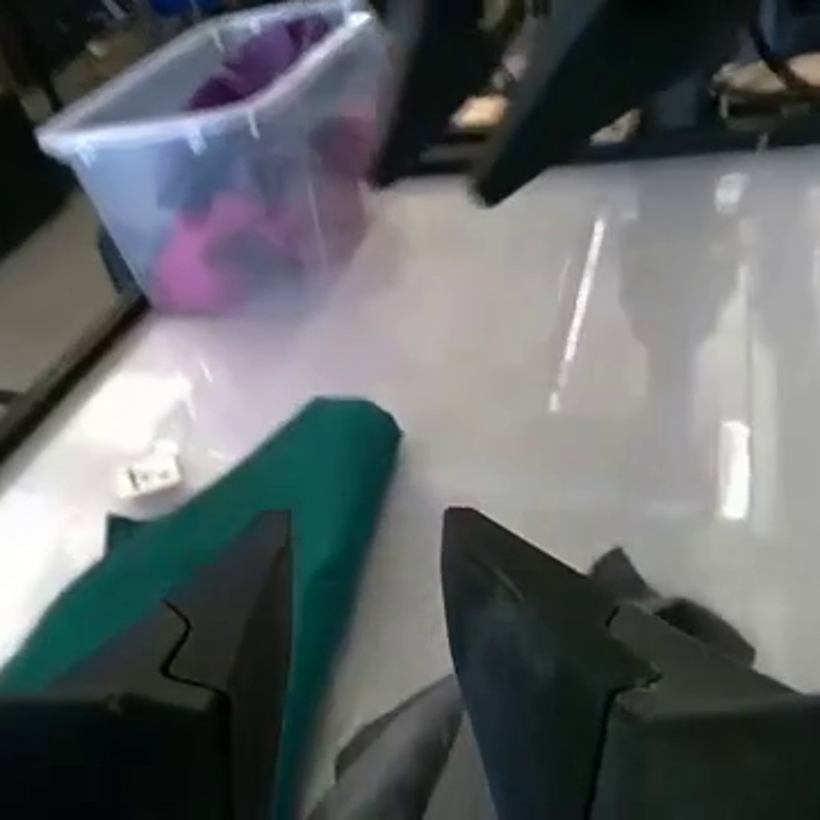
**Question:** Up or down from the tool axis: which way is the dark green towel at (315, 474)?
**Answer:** Down

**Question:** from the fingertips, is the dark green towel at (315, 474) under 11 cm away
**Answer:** No

